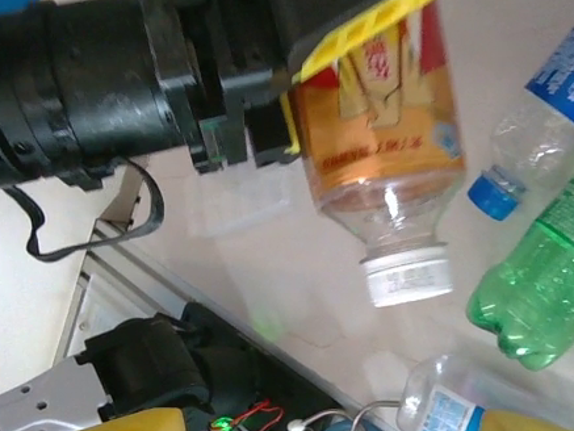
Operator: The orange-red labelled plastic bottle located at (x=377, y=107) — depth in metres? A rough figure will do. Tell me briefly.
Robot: The orange-red labelled plastic bottle located at (x=377, y=107) lies at roughly 0.17 m from the camera.
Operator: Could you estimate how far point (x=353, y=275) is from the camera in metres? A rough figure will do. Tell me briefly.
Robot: The range from the camera to point (x=353, y=275) is 0.41 m.
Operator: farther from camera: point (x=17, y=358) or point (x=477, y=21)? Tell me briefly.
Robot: Comparing point (x=477, y=21) and point (x=17, y=358), the more distant object is point (x=17, y=358).
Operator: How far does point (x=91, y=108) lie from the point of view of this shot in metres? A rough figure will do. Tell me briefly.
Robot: The distance from the camera to point (x=91, y=108) is 0.17 m.
